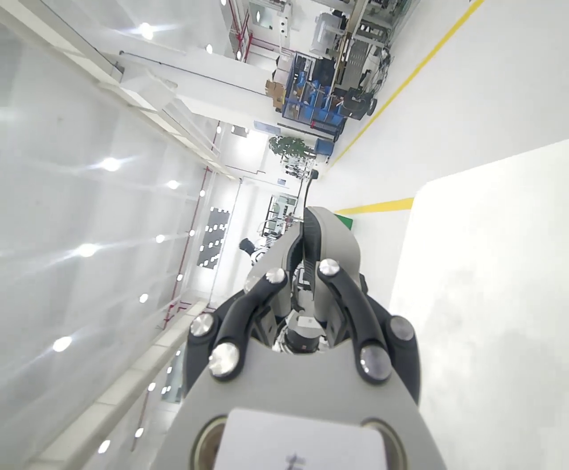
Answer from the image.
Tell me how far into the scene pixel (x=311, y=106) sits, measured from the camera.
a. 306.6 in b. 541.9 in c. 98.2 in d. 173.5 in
d. 173.5 in
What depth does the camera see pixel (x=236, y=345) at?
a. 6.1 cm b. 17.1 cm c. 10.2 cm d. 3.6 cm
a. 6.1 cm
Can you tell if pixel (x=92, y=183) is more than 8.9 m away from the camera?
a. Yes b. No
b. No
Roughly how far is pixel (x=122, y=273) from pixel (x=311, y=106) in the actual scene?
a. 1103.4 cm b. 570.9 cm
b. 570.9 cm
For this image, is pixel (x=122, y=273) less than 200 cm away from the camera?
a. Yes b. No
b. No
